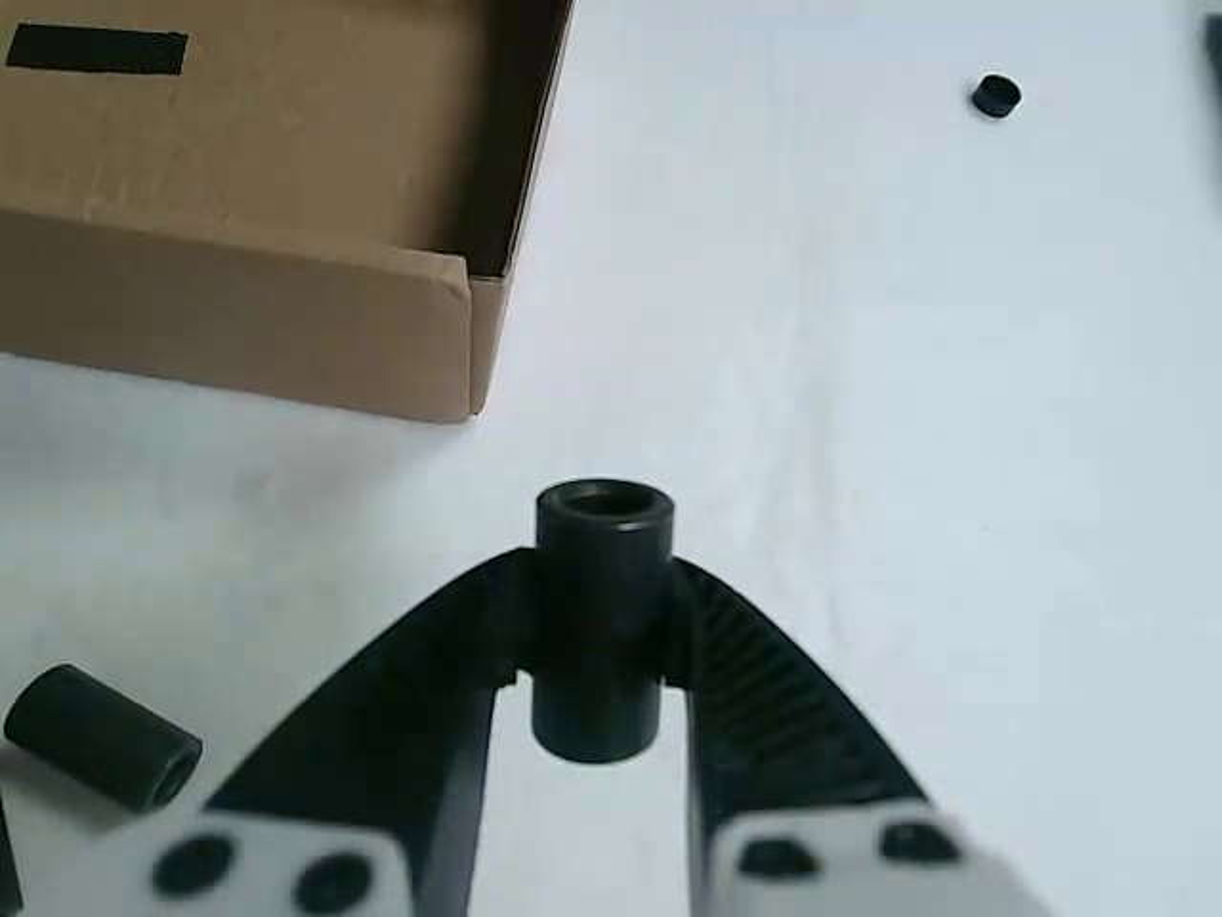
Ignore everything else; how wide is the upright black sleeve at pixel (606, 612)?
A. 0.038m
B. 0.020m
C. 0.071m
B
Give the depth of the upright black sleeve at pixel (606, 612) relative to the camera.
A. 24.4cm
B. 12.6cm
B
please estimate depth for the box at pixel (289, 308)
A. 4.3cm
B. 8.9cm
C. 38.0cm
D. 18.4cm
D
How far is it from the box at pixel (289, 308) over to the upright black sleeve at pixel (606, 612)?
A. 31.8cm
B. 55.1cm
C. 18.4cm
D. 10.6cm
D
